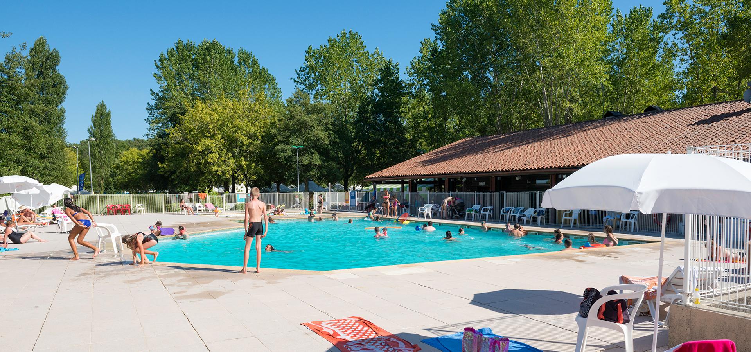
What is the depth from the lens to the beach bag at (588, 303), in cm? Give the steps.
Edge pixels: (597, 289), (578, 314)
Actual size across the line of sight ≈ 30.1 cm
Size in pixels = √((597 − 578)² + (314 − 289)²) = 31 px
Focal length ≈ 460 px
Distance = focal length × actual size / size in pixels = 460 × 30.1 / 31 = 446.6 cm
